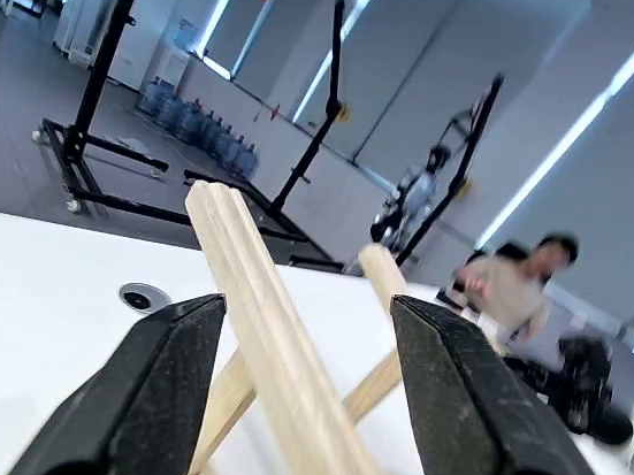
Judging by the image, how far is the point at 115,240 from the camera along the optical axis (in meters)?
0.464

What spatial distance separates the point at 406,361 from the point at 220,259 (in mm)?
108

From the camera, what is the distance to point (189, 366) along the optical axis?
0.076 metres

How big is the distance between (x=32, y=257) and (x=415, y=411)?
16.70 inches

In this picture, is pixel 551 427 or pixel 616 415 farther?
pixel 616 415

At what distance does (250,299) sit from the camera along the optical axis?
0.153 meters

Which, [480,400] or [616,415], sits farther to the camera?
[616,415]

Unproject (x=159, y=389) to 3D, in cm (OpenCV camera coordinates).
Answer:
(-2.9, 2.8, 6.2)

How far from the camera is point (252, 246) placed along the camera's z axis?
171 mm

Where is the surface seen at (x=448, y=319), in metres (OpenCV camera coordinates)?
(0.029, 0.018, 0.075)

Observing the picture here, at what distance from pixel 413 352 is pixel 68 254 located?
43.3 centimetres

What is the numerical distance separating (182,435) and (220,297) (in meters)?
0.038

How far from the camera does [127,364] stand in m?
0.061

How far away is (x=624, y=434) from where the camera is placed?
13.09 inches

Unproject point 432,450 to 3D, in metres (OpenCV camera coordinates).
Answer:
(0.023, 0.043, 0.067)

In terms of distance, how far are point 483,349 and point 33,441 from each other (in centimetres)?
7.8

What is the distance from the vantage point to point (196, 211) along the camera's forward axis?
18.8 cm

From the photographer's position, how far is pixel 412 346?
8.3cm

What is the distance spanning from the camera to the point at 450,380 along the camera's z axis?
6.2cm

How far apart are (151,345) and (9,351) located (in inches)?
11.38
